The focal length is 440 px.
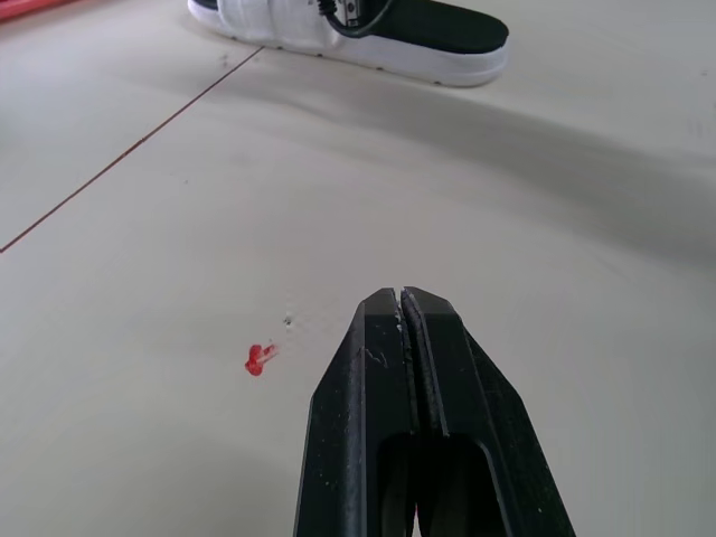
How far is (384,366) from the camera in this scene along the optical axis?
67 mm

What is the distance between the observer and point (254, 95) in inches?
11.48

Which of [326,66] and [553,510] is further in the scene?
[326,66]

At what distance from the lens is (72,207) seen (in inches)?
8.67

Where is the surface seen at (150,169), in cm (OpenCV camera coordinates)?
(-11.5, -5.3, 24.2)

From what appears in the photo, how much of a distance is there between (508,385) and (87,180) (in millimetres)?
243

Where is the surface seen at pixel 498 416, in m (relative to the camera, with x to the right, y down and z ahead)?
(0.020, 0.021, 0.062)

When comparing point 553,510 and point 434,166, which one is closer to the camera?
point 553,510

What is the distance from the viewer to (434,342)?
0.07m

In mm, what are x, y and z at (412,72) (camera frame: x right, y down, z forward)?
(38, -137, 312)

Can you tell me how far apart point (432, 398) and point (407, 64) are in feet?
0.97

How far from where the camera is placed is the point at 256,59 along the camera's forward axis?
32.0cm

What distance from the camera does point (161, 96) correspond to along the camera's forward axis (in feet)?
0.93

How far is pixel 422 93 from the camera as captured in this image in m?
0.31

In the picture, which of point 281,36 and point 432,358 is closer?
point 432,358

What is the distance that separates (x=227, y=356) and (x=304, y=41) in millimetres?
241

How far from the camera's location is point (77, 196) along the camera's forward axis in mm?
225

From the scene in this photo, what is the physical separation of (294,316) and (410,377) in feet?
0.40

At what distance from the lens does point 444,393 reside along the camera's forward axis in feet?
0.20

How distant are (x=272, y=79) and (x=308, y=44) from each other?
1.55 inches

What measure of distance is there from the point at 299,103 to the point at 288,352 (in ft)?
0.60
